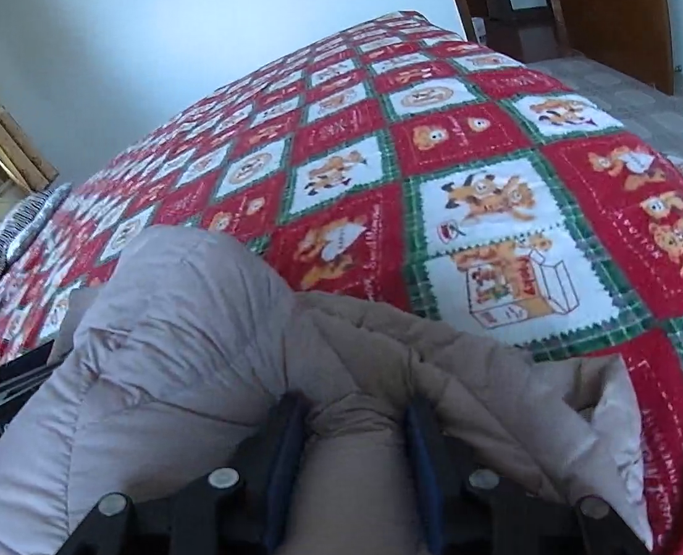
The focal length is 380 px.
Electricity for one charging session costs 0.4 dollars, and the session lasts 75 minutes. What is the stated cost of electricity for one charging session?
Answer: 0.4 dollars
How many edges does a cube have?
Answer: Twelve edges
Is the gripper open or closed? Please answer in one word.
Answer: Open
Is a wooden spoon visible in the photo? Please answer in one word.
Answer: No
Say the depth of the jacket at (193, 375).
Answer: 10.9 centimeters
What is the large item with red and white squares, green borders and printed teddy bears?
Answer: A bed cover
